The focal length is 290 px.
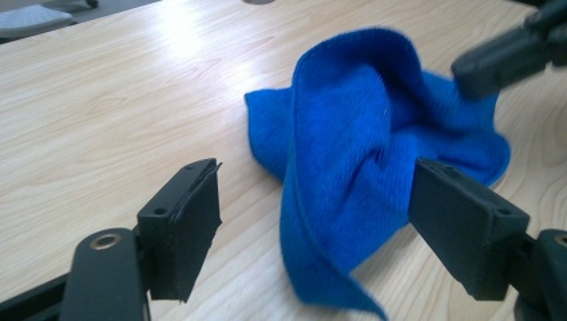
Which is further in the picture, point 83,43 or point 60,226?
point 83,43

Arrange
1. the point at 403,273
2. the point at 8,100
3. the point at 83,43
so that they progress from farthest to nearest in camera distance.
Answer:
the point at 83,43 > the point at 8,100 > the point at 403,273

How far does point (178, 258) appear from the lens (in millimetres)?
69

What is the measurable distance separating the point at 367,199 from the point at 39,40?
1.296ft

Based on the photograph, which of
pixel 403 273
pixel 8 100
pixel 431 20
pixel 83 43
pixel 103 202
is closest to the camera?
pixel 403 273

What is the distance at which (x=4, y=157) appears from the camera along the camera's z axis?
208mm

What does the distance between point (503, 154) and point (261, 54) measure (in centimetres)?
23.0

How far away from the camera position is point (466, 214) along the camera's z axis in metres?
0.07

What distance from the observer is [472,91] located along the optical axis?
0.17 meters

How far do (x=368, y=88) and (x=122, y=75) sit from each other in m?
0.24

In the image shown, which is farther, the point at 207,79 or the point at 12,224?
the point at 207,79

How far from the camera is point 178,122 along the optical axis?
233 mm

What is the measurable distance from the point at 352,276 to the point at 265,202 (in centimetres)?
6.6

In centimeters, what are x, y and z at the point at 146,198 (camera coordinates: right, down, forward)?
(-8.8, 2.4, 18.5)

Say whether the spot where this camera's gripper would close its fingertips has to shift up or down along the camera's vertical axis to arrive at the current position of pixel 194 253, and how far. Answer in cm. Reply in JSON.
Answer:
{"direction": "down", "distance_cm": 1.8}

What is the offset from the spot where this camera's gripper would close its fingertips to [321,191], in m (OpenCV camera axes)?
(0.008, 0.007, 0.023)

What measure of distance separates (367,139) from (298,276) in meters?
0.07

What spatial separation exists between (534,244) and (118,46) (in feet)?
1.23

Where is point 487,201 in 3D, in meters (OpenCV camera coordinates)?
(0.049, 0.010, 0.069)

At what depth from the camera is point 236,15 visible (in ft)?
1.21

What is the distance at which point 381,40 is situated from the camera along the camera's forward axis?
16.9 centimetres

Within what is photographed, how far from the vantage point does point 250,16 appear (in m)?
0.37

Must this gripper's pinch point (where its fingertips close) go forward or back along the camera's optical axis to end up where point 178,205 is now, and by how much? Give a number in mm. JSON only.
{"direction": "back", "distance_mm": 43}

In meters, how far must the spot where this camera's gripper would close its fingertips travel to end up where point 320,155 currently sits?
0.03

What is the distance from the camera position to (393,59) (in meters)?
0.18

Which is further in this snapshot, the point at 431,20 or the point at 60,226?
the point at 431,20

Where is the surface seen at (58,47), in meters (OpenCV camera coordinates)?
(-0.247, -0.124, 0.314)
